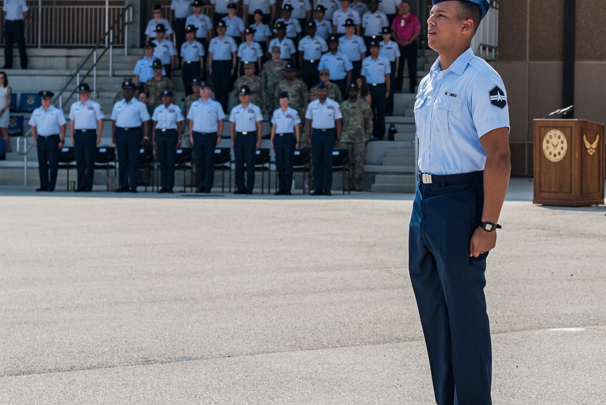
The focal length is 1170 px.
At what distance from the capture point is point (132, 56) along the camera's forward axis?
2715 centimetres

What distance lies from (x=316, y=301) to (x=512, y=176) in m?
18.3

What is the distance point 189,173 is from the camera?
2286cm

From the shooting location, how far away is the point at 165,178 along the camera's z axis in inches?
841

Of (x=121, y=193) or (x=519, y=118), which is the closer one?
(x=121, y=193)

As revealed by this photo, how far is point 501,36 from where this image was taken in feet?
87.6

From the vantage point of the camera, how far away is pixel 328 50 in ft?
77.7

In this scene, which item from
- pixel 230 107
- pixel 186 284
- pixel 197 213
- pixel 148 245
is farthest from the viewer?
pixel 230 107

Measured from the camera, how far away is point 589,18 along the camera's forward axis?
26096 mm

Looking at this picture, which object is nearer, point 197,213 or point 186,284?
point 186,284

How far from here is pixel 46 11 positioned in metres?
29.6

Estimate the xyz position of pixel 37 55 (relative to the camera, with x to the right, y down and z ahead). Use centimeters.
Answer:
(-624, -346, 2756)

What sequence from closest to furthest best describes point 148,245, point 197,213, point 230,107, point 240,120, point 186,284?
1. point 186,284
2. point 148,245
3. point 197,213
4. point 240,120
5. point 230,107

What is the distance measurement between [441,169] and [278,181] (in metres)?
16.0

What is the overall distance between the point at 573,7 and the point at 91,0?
11701 mm

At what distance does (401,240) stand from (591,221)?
3.50 metres

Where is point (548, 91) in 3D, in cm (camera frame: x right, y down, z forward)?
(557, -251, 2643)

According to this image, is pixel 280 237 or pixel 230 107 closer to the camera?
pixel 280 237

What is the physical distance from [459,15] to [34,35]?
85.5ft

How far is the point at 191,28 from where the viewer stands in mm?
24355

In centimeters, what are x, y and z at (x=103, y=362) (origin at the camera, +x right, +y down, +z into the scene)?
(-114, 92, 672)

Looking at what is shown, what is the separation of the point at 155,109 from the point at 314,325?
47.9 feet

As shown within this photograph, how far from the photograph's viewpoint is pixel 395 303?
881 cm
